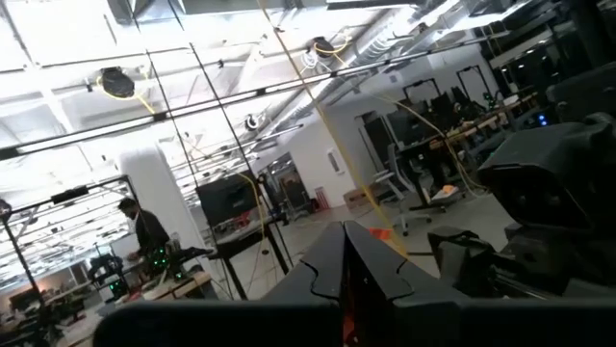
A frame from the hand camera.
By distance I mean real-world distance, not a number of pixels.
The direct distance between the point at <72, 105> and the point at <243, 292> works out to 2.8 m.
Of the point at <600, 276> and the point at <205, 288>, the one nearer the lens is the point at <600, 276>.
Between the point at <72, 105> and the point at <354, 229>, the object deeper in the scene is the point at <72, 105>.
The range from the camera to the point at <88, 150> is 3.7 m.
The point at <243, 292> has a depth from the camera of 2.7 m.
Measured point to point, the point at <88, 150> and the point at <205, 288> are 2.5 m apart.
